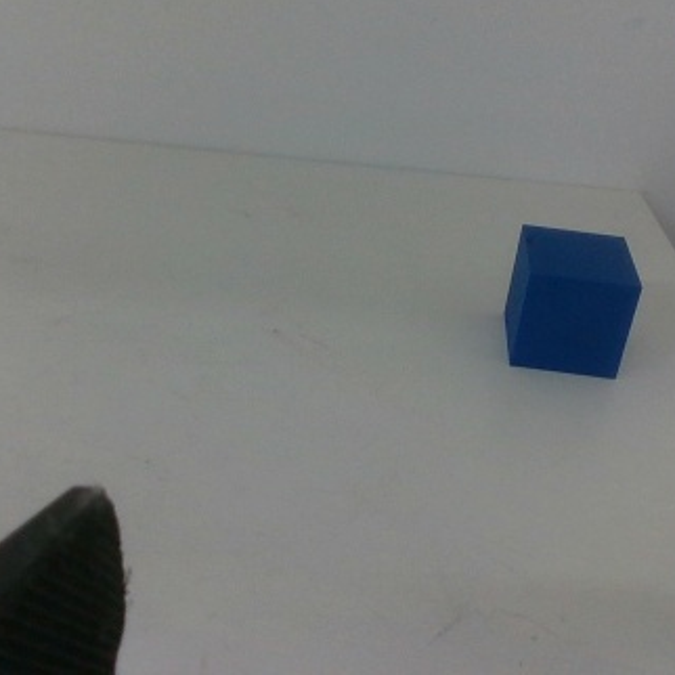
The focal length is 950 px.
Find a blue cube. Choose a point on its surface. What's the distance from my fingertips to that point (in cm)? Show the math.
Where the fingertips would meet: pixel (416, 548), depth ≈ 11.9 cm
Blue cube: pixel (575, 294), depth ≈ 42.9 cm
Ahead = object depth - fingertip depth = 42.9 - 11.9 = 31.0 cm
Right of the fingertips ≈ 8.9 cm
Down from the fingertips ≈ -3.2 cm
Total distance = √(ahead² + right² + down²) = √(31.0² + 8.9² + (-3.2)²) = 32.4 cm
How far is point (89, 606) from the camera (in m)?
0.103
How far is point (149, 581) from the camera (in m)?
0.314
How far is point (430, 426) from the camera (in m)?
0.407
